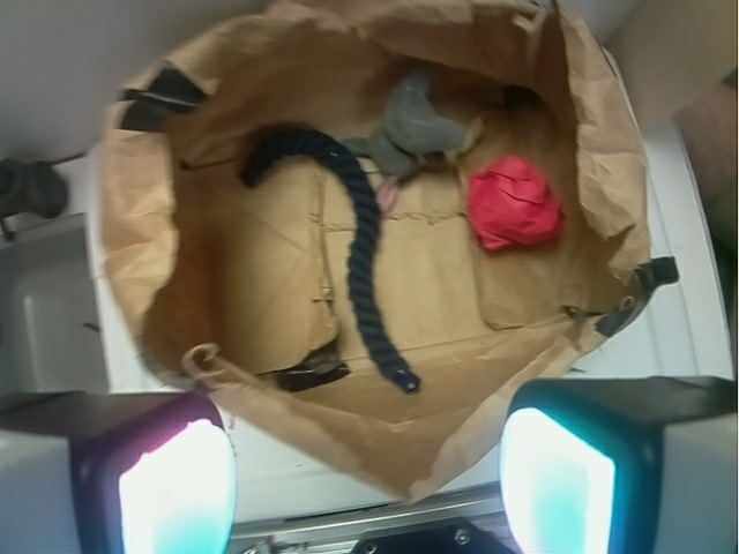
Question: Which side of the image would the paper bag seen at 226,271 move toward on its way to the red paper seen at 514,208, the left or the right?
Answer: Right.

Question: width of the red paper seen at 514,208 more than 19 mm? Reply YES or NO.
Answer: YES.

